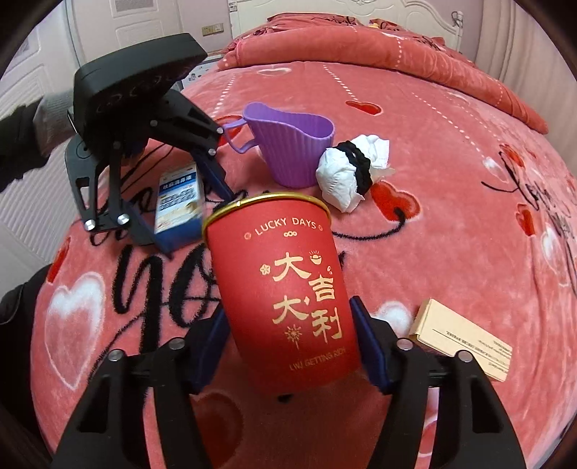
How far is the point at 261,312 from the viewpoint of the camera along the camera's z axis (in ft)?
0.26

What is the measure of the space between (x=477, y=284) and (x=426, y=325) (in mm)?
79

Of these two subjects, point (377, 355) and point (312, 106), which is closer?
point (377, 355)

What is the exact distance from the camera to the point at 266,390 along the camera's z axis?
3.08 inches

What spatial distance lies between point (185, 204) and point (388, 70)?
713mm

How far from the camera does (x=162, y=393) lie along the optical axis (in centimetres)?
4.8

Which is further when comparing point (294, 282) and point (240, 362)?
point (240, 362)

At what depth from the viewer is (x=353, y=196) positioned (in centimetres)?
14.8

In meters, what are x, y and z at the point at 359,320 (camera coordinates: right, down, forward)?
(0.032, 0.034, 0.091)

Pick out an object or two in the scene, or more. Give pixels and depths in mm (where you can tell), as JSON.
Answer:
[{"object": "black band", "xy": [363, 168]}, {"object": "tan cardboard box", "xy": [464, 342], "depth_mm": 88}, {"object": "purple cup", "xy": [293, 144], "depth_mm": 147}, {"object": "red heart-print bedspread", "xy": [450, 252], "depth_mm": 142}, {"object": "white headboard", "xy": [414, 11]}]

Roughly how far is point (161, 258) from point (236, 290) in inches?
4.05

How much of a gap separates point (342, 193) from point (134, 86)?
15.1 cm

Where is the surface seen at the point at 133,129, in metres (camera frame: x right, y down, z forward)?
(-0.115, -0.085, 0.119)

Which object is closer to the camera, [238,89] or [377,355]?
[377,355]

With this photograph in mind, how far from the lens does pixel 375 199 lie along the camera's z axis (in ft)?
0.56

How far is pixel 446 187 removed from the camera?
0.18 m

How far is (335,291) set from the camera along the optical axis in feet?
0.29

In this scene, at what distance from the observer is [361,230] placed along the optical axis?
15.6 centimetres
